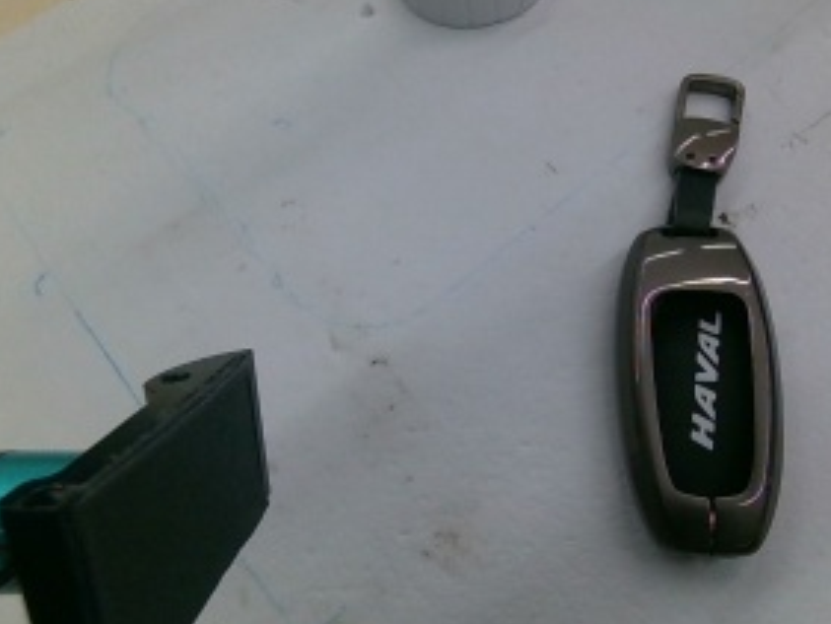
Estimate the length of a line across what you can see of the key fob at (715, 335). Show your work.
Actual size ≈ 3.9 cm
Edge pixels: (619, 343), (769, 331)
Apparent size = √((769 - 619)² + (343 - 331)²) = 150 px
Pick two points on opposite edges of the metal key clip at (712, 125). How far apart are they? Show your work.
Actual size ≈ 2.0 cm
Edge pixels: (674, 120), (739, 129)
Apparent size = √((739 - 674)² + (129 - 120)²) = 66 px
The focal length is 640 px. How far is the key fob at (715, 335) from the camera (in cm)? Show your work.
Distance from the camera = focal length · actual size / apparent size = 640 · 3.9 / 150 = 16.6 cm
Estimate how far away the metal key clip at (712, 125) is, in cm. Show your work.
Distance from the camera = focal length · actual size / apparent size = 640 · 2.0 / 66 = 19.4 cm
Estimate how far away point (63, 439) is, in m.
0.18
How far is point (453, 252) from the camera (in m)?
0.20
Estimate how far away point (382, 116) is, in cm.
22.4
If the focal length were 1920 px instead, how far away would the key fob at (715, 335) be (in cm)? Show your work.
Distance from the camera = focal length · actual size / apparent size = 1920 · 3.9 / 150 = 49.9 cm
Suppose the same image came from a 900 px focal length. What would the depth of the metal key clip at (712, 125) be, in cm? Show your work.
Distance from the camera = focal length · actual size / apparent size = 900 · 2.0 / 66 = 27.3 cm
